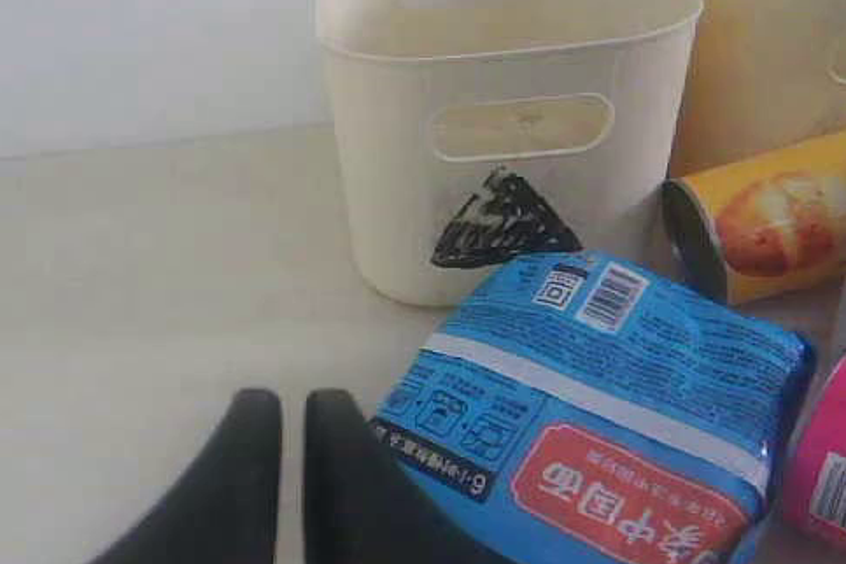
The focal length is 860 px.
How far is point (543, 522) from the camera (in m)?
0.26
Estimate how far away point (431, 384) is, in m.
0.31
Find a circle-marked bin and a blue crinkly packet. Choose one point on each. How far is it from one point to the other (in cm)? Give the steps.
Circle-marked bin: at (507, 60), depth ≈ 35.5 cm
Blue crinkly packet: at (596, 419), depth ≈ 28.5 cm
Difference in the image plane ≈ 13.4 cm
Depth difference = 35.5 - 28.5 = 7.0 cm
Straight-line distance = √(difference in the image plane² + depth difference²) = √(13.4² + 7.0²) = 15.1 cm
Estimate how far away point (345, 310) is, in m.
0.46
